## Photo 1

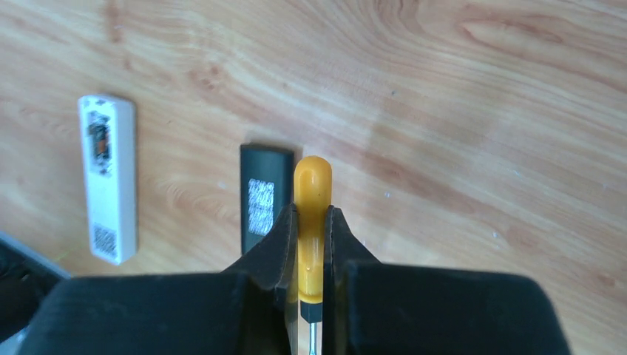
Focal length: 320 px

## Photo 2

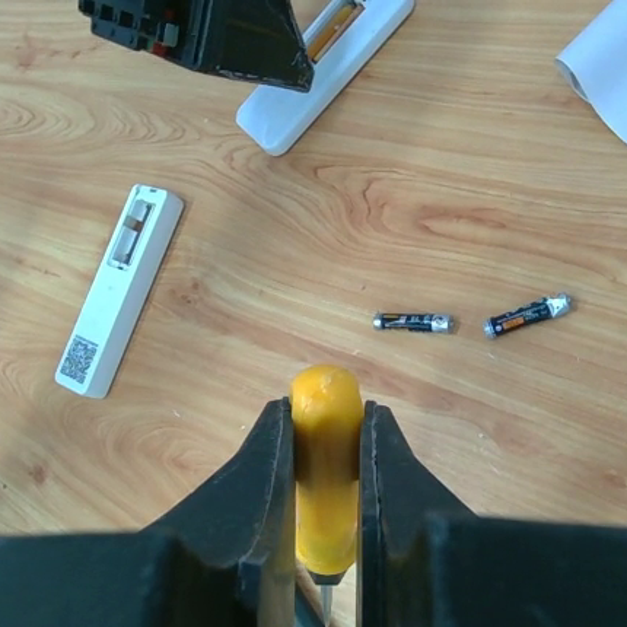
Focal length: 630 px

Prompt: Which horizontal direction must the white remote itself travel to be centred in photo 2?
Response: Right

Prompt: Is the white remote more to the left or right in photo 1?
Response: Left

